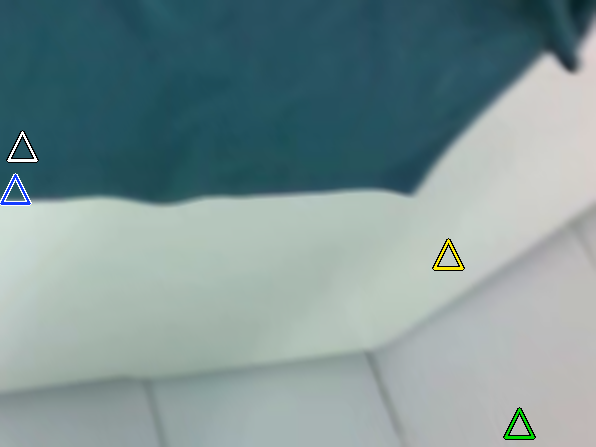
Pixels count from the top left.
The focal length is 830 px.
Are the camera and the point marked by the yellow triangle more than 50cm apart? yes
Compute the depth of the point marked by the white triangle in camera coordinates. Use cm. 50
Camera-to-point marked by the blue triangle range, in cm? 54
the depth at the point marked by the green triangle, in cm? 105
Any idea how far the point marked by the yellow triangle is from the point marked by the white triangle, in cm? 57
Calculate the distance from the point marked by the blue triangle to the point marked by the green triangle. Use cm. 74
